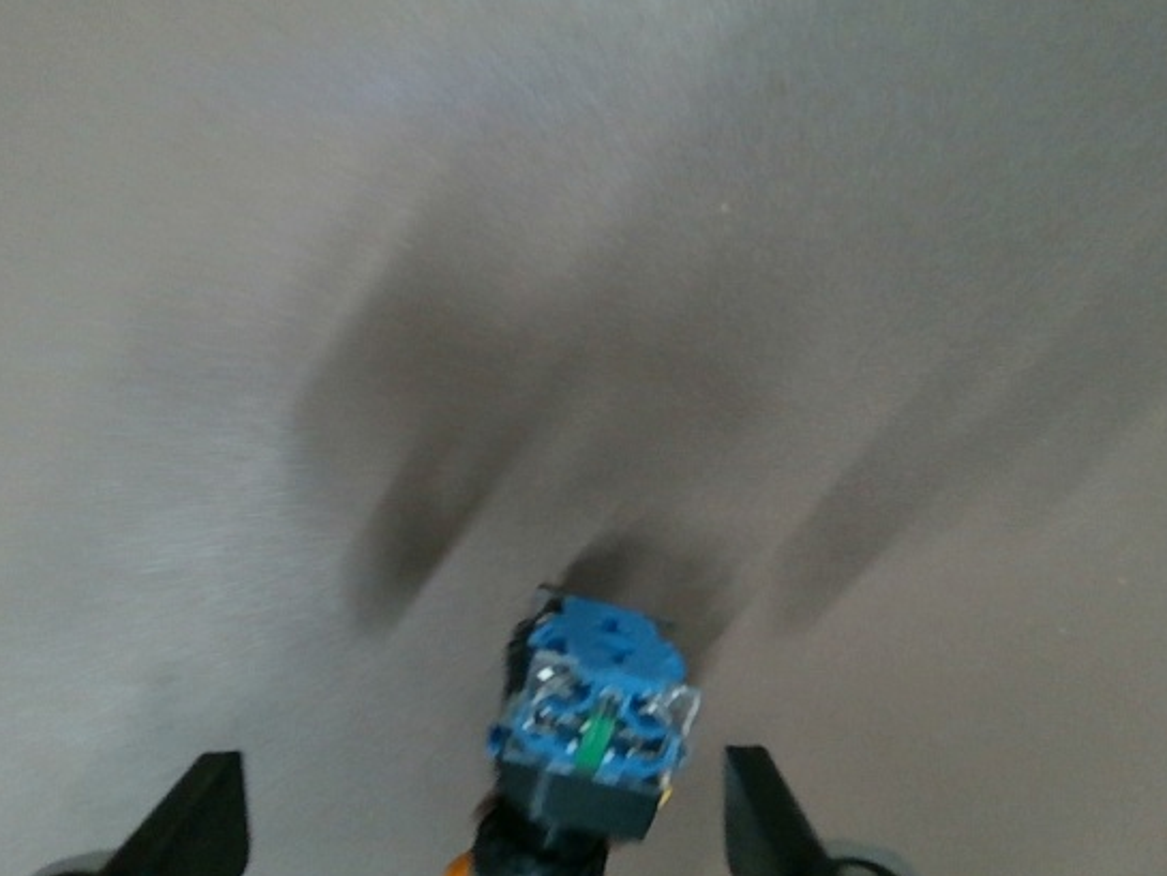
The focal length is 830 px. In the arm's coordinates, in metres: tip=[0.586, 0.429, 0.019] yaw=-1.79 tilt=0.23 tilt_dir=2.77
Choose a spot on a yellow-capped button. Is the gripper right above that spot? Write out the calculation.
Yellow-capped button: pixel (592, 727)
Spot straight below the gripper: (495, 690)
Gap right in the image ≈ 0.021 m
Gap up in the image ≈ 0.018 m, after correcting for the viewing angle (in raw pixels, the point is below the landing spot)
Image right, in the arm's axes = (cos(yaw), sin(yaw)) = (cos(-1.79), sin(-1.79)) = (-0.217, -0.976)
Image up, in the arm's axes = (-sin(yaw), cos(yaw)) = (0.976, -0.217)
Move = gap right · image right + gap up · image up = 0.021 · (-0.217, -0.976) + 0.018 · (0.976, -0.217) = (0.013, -0.024) m
New position = tip + move = (0.586, 0.429) + (0.013, -0.024) = (0.599, 0.405) m
Length of the move = √(0.013² + (-0.024)²) = 0.027 m
Lined up (within 0.02 m)? 0.027 ≥ 0.02, so no
